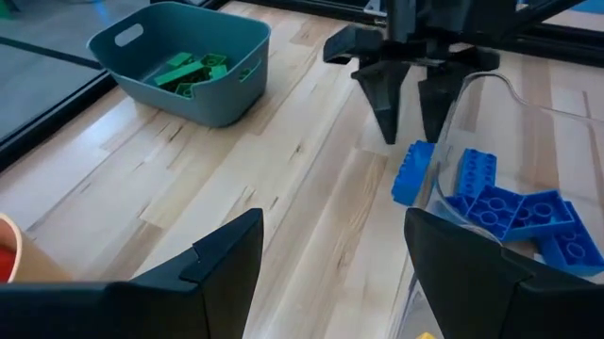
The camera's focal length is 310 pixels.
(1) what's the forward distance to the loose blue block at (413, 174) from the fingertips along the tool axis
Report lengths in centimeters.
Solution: 18.5 centimeters forward.
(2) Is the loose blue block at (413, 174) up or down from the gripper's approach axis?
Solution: It's down in the gripper's frame.
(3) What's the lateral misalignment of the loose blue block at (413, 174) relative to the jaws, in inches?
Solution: Looks like 3.8 inches to the right.
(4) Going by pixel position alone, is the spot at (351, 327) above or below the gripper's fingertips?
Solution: The spot at (351, 327) appears below the gripper's fingertips in the photo.
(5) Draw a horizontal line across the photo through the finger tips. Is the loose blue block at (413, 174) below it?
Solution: No.
